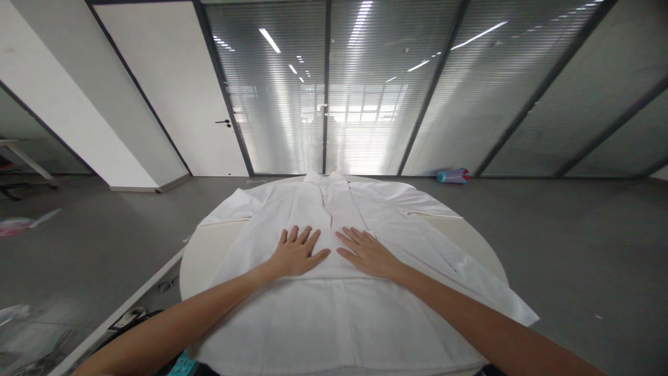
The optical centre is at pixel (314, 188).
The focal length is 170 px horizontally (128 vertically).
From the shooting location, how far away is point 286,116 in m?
3.739

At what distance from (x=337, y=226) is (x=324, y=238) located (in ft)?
0.220

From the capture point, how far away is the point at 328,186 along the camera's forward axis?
26.32 inches

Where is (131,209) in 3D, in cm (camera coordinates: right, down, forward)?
(-191.5, 29.4, 173.0)

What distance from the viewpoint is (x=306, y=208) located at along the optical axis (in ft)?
1.784

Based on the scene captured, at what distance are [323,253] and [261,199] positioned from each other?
34.8cm

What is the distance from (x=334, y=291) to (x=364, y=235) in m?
0.176

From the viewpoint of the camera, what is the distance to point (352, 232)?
433 millimetres

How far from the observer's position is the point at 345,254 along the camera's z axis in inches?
13.93

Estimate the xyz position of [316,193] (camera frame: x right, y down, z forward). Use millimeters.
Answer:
(7, 28, 626)

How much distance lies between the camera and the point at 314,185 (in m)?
0.681

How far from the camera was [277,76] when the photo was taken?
318.8 cm

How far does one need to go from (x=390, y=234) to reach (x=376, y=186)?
0.309 meters

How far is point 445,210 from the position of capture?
1.809 ft

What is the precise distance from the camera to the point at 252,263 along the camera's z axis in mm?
366

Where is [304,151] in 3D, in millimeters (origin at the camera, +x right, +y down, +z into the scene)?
(-309, -1541, 5234)

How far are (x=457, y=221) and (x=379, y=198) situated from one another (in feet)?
0.766

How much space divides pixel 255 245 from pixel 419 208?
51.8 cm
